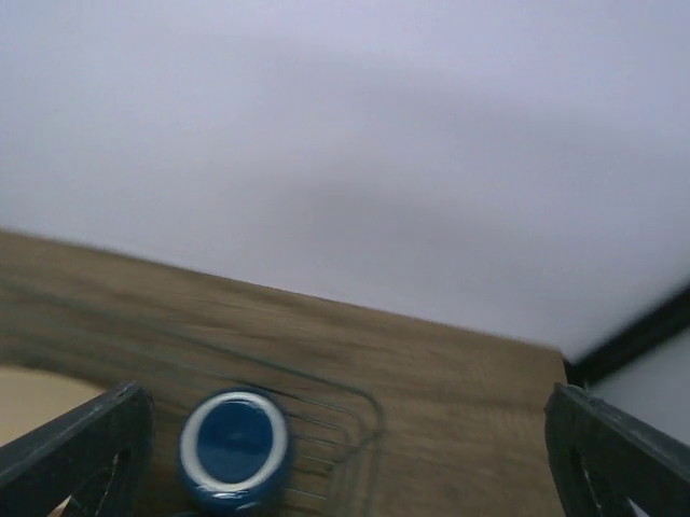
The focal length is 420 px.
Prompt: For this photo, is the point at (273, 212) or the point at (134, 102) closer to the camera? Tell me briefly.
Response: The point at (134, 102).

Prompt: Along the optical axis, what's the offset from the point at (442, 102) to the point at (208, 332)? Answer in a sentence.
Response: The gap is 16.1 centimetres.

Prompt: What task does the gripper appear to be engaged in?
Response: The gripper appears to be placing items in, or removing them from, a wire rack.

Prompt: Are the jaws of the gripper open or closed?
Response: The jaws of the gripper are open.

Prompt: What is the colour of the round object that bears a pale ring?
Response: The round object that bears a pale ring is dark blue.

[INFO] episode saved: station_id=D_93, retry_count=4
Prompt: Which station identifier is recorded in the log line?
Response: The recorded station identifier is D_93.

